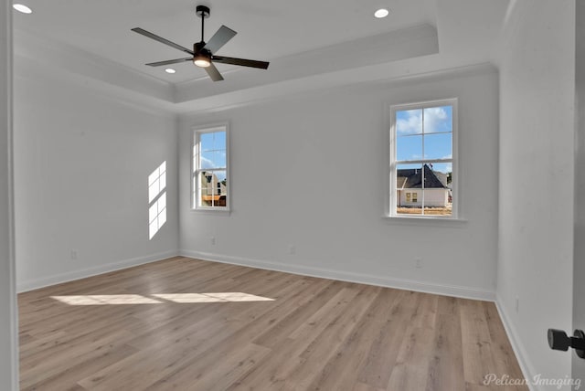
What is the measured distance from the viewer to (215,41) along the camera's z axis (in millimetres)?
2852

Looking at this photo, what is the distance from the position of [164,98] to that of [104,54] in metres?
1.10

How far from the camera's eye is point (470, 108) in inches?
144

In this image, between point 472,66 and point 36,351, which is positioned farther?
point 472,66

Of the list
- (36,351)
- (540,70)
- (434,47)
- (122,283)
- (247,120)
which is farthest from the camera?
(247,120)

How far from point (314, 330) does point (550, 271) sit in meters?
1.81

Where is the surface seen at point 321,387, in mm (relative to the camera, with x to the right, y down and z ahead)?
(181, 1208, 1999)

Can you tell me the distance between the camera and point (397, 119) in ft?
13.6

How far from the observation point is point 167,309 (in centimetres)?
330

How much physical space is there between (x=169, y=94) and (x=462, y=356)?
5.17 meters

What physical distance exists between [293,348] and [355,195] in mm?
2348

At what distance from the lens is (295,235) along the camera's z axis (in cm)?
477

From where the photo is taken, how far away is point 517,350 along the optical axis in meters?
2.33

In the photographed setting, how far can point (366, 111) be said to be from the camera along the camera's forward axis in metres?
4.23

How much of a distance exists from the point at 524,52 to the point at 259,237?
396 centimetres

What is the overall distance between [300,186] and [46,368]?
11.1 ft

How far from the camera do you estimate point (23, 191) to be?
3.86 m

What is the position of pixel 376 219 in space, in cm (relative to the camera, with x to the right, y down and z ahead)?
(110, 32, 418)

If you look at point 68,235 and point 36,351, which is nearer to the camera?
point 36,351

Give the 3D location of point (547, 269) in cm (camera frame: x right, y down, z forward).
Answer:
(137, 40, 171)

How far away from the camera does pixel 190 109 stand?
18.3 ft

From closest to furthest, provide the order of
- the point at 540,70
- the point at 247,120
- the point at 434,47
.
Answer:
the point at 540,70, the point at 434,47, the point at 247,120

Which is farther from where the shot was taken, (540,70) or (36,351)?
(36,351)
